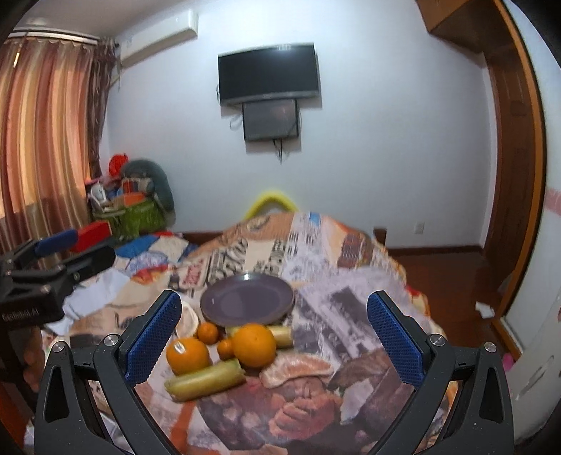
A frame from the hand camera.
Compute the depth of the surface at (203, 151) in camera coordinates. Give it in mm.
Roughly 1627 millimetres.

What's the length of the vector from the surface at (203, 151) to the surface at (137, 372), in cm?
Around 179.8 centimetres.

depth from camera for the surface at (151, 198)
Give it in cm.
Roughly 165.3 centimetres.

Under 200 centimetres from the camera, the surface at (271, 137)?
yes

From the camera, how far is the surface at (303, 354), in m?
Somewhere near 0.283 metres.

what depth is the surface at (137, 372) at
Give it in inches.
2.3 inches, roughly.

